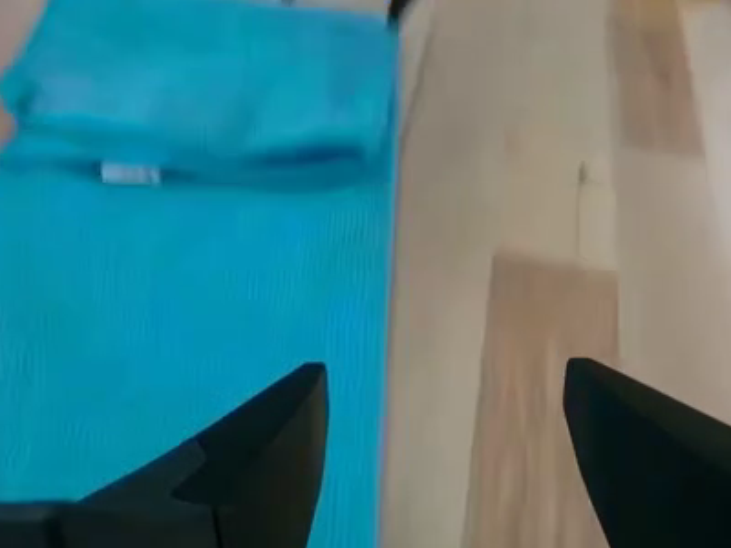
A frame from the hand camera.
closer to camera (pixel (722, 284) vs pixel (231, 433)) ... Pixel (231, 433)
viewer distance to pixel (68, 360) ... 0.180m
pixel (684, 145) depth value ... 0.259m
